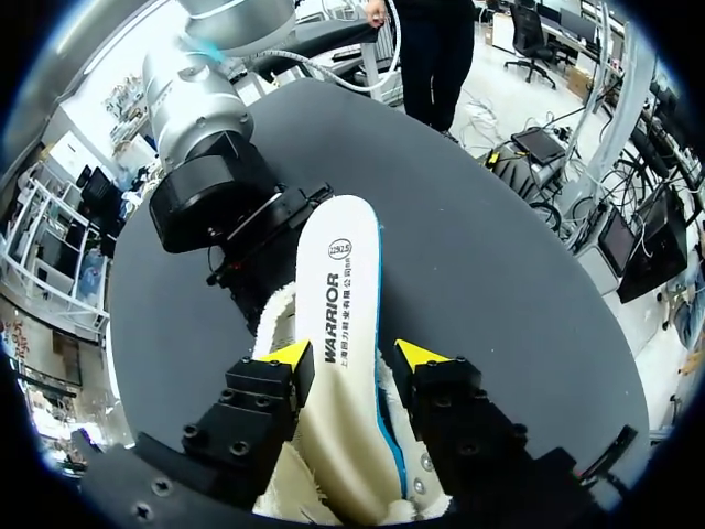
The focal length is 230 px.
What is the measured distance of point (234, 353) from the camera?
0.636 ft

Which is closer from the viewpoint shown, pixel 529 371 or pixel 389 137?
pixel 529 371

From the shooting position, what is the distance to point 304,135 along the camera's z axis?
0.30m

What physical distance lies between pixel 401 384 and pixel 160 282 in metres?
0.36

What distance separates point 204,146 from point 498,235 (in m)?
0.26

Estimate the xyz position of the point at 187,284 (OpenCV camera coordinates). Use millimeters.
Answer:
(-214, 33, 242)

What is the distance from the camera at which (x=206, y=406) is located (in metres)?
0.18

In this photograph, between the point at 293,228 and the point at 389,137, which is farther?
the point at 389,137

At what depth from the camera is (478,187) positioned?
0.20 m

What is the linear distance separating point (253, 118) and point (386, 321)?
1.470 ft

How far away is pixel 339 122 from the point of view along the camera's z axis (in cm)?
29.3

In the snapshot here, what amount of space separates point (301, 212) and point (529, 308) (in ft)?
0.65

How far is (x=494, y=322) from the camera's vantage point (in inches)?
6.15

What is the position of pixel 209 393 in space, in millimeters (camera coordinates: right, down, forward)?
(-154, 143, 181)

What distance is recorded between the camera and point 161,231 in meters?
0.10

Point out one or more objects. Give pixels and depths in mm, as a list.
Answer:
- insole (339, 299): 111 mm

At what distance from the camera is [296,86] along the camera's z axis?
399 mm

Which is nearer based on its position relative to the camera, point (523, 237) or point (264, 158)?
point (523, 237)
